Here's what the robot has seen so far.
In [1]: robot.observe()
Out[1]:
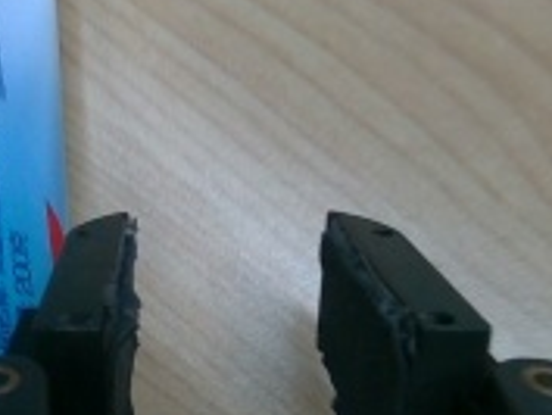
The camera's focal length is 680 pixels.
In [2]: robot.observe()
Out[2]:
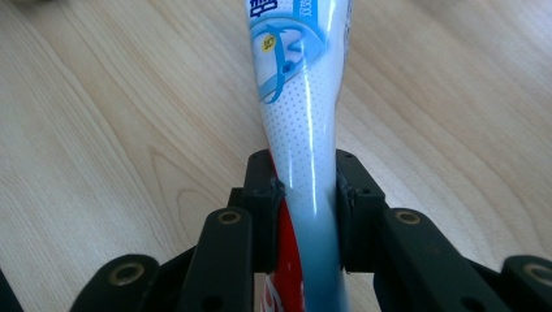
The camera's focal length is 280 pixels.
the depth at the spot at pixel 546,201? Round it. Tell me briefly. The camera is 0.15m from the spot at pixel 546,201.
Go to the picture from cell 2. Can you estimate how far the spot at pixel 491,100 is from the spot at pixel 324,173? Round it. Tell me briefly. I'd say 0.14m.
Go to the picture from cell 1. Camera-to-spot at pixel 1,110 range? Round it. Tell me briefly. Around 0.12m.
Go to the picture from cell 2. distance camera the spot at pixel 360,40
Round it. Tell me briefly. The spot at pixel 360,40 sits about 0.17m away.
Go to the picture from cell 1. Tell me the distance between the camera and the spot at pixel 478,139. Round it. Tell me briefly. Somewhere near 0.15m.
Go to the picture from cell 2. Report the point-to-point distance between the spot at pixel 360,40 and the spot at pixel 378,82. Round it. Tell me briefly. Around 0.03m.
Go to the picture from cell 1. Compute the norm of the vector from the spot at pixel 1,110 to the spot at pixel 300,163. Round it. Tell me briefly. Approximately 0.06m.
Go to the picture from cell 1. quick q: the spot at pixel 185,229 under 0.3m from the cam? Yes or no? yes
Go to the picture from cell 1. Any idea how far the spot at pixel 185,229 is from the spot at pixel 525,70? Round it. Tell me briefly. ~0.08m
